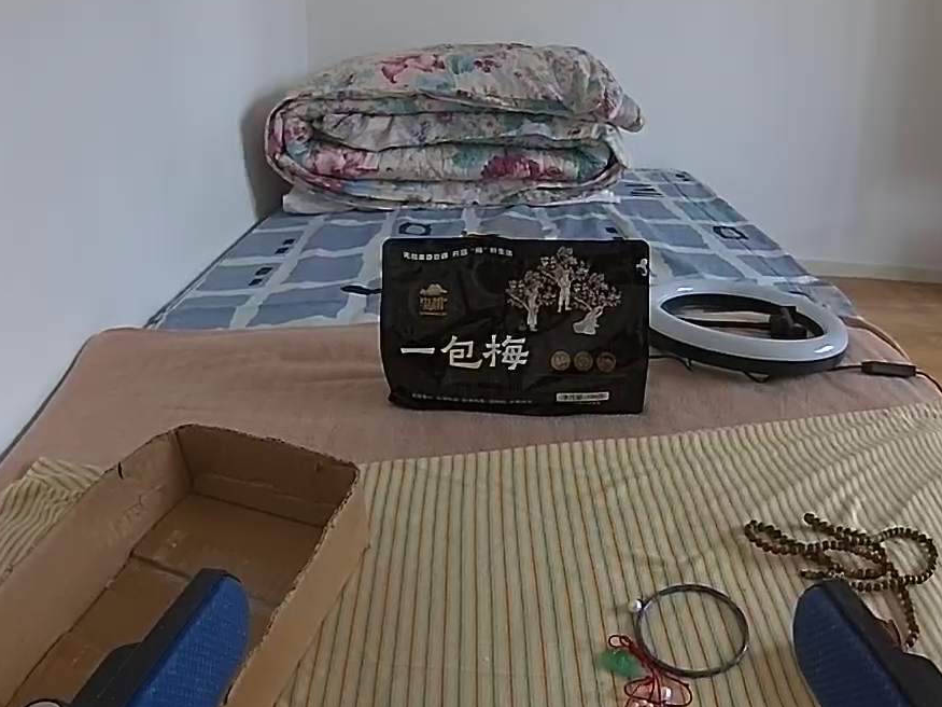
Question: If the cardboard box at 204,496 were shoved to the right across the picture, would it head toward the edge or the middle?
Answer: the middle

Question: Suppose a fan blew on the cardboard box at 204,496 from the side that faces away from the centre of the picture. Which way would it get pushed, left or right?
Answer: right

